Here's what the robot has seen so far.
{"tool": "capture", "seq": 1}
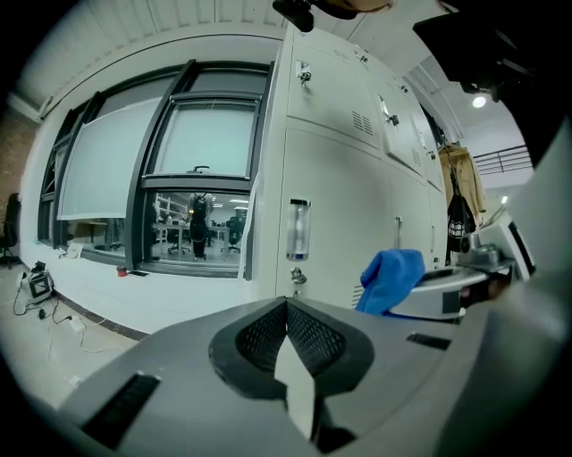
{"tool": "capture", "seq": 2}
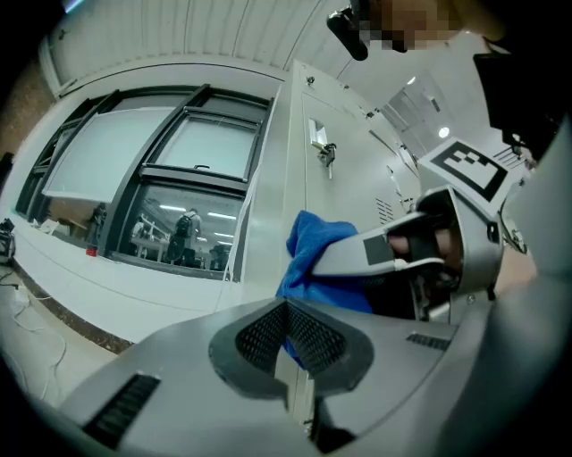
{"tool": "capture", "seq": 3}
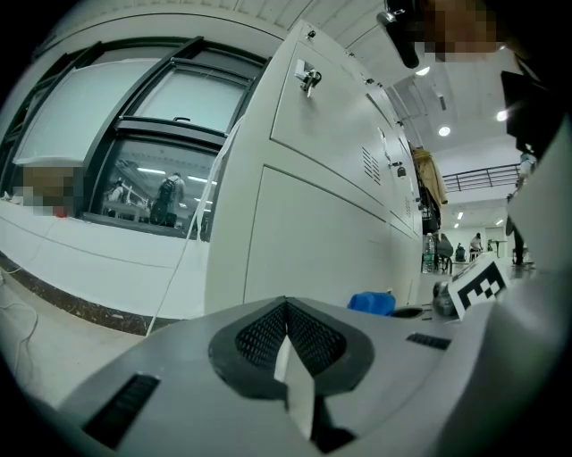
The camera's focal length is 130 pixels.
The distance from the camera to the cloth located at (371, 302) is 141 millimeters.
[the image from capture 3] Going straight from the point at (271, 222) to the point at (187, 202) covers 851 millimeters.
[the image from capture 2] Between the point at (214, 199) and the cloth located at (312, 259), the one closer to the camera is the cloth located at (312, 259).
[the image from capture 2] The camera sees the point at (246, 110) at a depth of 1373 millimeters.
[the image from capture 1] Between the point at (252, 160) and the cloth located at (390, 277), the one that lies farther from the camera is the point at (252, 160).
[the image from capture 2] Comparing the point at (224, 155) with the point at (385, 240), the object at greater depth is the point at (224, 155).
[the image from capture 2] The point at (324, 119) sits 280 millimeters from the camera.
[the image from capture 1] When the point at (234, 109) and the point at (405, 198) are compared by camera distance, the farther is the point at (234, 109).
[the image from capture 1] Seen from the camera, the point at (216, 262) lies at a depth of 933 millimeters.
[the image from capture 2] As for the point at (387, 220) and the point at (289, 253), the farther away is the point at (387, 220).
